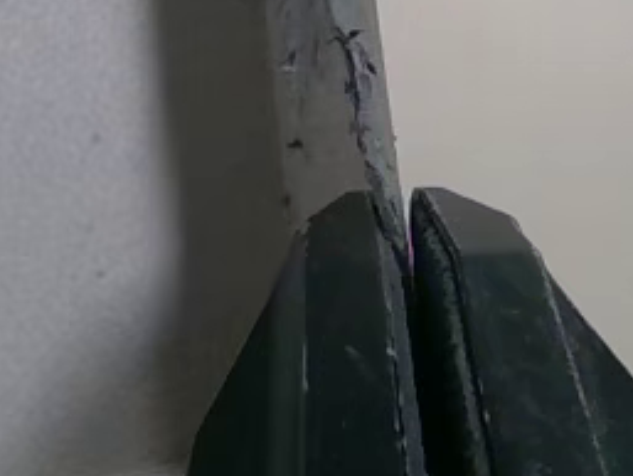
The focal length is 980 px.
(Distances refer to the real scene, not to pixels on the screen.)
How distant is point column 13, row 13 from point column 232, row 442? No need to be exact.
6 centimeters

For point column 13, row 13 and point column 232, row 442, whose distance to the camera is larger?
Point column 13, row 13

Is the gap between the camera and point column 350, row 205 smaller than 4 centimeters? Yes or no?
No

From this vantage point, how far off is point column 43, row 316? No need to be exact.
10 centimeters

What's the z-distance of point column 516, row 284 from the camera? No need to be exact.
8 centimeters

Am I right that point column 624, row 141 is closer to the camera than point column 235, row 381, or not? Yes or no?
No

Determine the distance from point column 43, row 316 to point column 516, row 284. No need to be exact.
5 centimeters

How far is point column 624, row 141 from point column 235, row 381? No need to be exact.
7 centimeters

